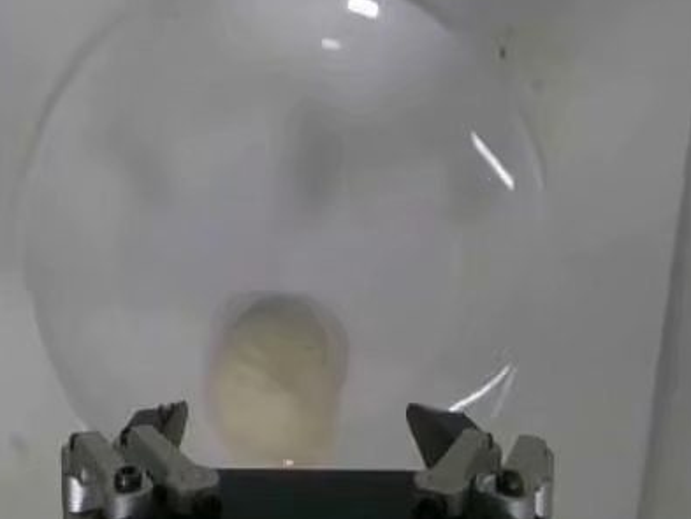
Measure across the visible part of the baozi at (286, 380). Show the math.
Physical span ≈ 8.0 cm
Endpoints: (208, 380), (340, 380)
Span in the image = 340 - 208 = 132 px
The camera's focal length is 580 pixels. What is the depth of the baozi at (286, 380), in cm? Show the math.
Distance from the camera = focal length · physical span / span in the image = 580 · 8.0 / 132 = 35.2 cm
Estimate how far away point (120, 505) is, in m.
0.139
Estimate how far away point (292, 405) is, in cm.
34.2
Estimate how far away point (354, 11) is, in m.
0.344
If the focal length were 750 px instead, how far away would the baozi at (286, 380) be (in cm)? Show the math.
Distance from the camera = focal length · physical span / span in the image = 750 · 8.0 / 132 = 45.5 cm
